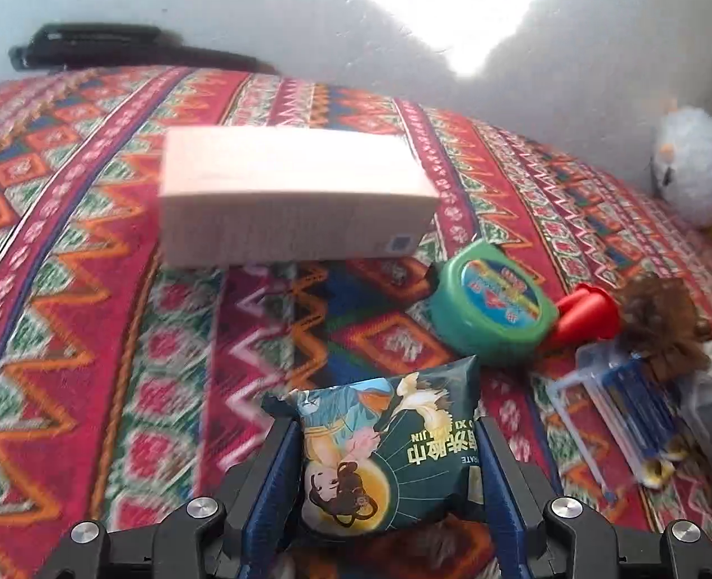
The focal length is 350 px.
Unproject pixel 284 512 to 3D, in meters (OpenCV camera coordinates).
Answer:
(-0.018, 0.051, 0.070)

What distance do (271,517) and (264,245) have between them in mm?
93

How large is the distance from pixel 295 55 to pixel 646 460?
19.62 inches

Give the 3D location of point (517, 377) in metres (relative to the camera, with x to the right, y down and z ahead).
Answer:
(0.061, 0.033, 0.124)

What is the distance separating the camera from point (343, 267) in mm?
144

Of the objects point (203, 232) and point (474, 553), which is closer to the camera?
point (474, 553)

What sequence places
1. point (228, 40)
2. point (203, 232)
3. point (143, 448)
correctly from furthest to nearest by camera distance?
point (228, 40)
point (203, 232)
point (143, 448)

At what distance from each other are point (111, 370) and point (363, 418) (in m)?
0.08

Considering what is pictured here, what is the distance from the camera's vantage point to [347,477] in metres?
0.07

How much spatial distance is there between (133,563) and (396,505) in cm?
5.9

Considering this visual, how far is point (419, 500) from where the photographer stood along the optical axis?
0.235 ft

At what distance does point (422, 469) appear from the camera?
75 mm

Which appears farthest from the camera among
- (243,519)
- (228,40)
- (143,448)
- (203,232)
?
(228,40)

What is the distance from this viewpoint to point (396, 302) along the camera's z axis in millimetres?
137

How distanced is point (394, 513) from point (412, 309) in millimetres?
81

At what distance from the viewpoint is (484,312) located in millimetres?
117

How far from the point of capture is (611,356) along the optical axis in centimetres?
13.9

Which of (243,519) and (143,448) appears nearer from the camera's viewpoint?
(243,519)

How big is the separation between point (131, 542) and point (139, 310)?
7.8cm

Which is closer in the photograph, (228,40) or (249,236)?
(249,236)

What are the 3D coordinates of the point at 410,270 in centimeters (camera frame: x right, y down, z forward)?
(2.3, -0.8, 15.2)

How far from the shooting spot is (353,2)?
33.0cm

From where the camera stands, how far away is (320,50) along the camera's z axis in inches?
14.67
